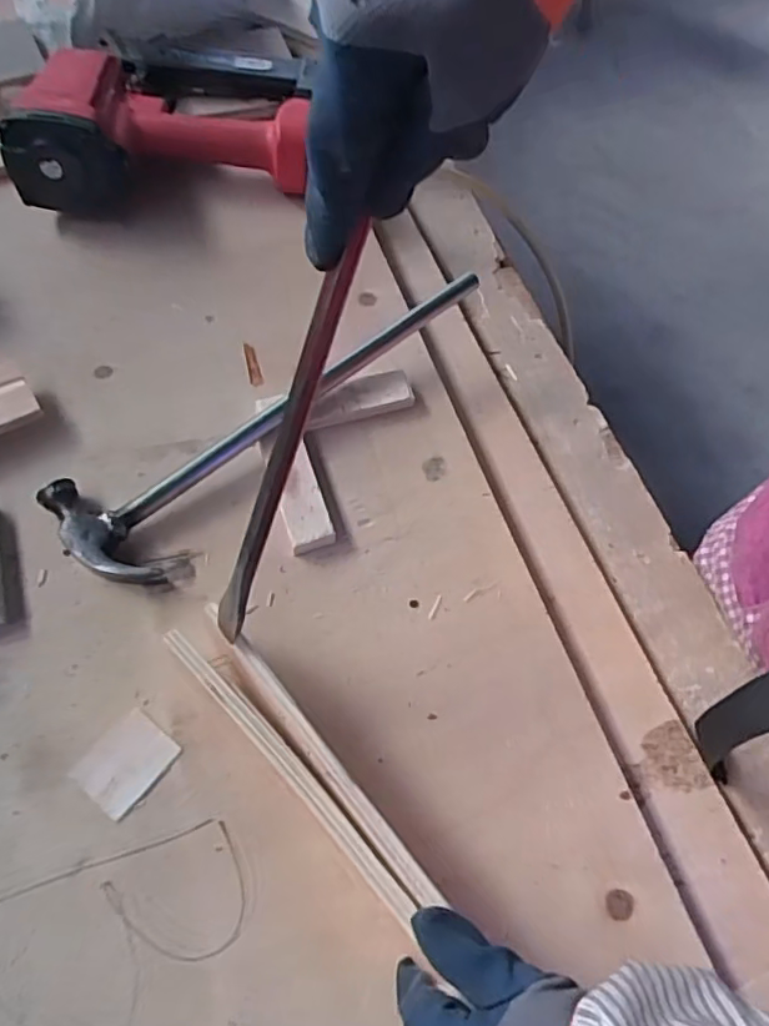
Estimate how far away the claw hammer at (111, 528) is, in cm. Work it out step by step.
Edges: (38, 504), (477, 285)
Physical size parallel to the image plane ≈ 37.1 cm
Apparent size = √((477 − 38)² + (504 − 285)²) = 491 px
Focal length ≈ 700 px
Distance from the camera = focal length × physical size / apparent size = 700 × 37.1 / 491 = 52.9 cm
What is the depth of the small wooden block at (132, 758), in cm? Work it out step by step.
Edges: (159, 726), (90, 799)
Physical size parallel to the image plane ≈ 6.0 cm
Apparent size = √((159 − 90)² + (799 − 726)²) = 100 px
Distance from the camera = focal length × physical size / apparent size = 700 × 6.0 / 100 = 42.0 cm
